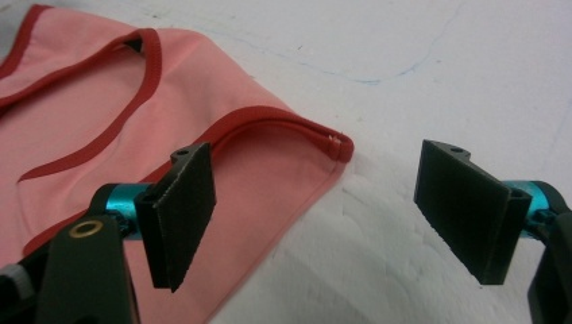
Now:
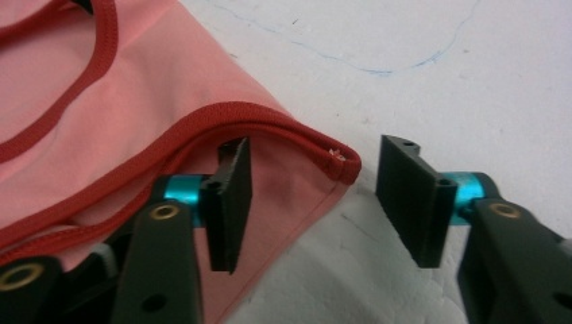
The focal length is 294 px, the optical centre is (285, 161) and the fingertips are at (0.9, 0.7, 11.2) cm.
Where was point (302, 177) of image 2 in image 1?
[310, 161]
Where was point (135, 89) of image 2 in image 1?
[177, 105]
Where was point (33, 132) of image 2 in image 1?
[100, 141]
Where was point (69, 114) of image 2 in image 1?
[127, 126]
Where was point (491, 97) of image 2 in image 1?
[459, 95]
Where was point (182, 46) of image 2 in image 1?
[214, 70]
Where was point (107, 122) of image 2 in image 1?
[156, 130]
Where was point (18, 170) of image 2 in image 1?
[92, 169]
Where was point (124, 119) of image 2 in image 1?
[169, 127]
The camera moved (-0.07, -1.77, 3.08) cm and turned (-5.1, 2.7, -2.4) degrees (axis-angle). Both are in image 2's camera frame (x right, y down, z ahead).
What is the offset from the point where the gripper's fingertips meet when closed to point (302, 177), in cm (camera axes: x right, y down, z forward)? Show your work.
Match in image 1: (310, 161)
Lens distortion: small
Corrected for the turn = (310, 161) rotated by (5.1, -2.7, 2.4) degrees = (297, 136)
Shift in y = 136 - 177 = -41 px
Pixels from centre = 136 - 161 = -25 px
Depth = (focal length * move down - pixels from centre * move ahead) / shift = (294 * (-1.77) - (-25) * 3.08) / (-41) = (-520.38 - (-77)) / (-41) = -443.38 / (-41) = 10.8 cm
Right of the camera = (x - centre x) * depth / focal length = (302 - 285) * 10.8 / 294 = 0.6 cm
Down from the camera = (y - centre y) * depth / focal length = (177 - 161) * 10.8 / 294 = 0.6 cm
Offset = (right, down, depth) - fingertips = (0.6, 0.6, 10.8) - (0.9, 0.7, 11.2) = (-0.3, -0.1, -0.4) cm
If I closed now, would that point be between the fingertips? yes
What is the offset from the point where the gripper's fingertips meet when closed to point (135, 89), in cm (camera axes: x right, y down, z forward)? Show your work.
Match in image 1: (177, 105)
Lens distortion: small
Corrected for the turn = (177, 105) rotated by (5.1, -2.7, 2.4) degrees = (161, 71)
Shift in x = 161 - 135 = 26 px
Pixels from centre = 161 - 285 = -124 px
Depth = (focal length * move right - pixels from centre * move ahead) / shift = (294 * (-0.07) - (-124) * 3.08) / 26 = (-20.58 - (-381.92)) / 26 = 361.34 / 26 = 13.9 cm
Right of the camera = (x - centre x) * depth / focal length = (135 - 285) * 13.9 / 294 = -7.1 cm
Down from the camera = (y - centre y) * depth / focal length = (89 - 161) * 13.9 / 294 = -3.4 cm
Offset = (right, down, depth) - fingertips = (-7.1, -3.4, 13.9) - (0.9, 0.7, 11.2) = (-8.0, -4.1, 2.7) cm
If I closed now, would that point be between the fingertips? no
